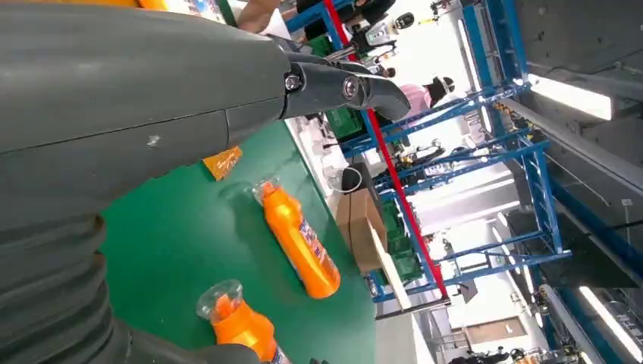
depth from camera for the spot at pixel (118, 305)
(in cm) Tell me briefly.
About 31.9 cm from the camera.
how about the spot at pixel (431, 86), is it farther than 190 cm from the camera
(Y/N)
Y.
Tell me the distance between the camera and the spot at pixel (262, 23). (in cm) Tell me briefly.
It's about 87.0 cm away.
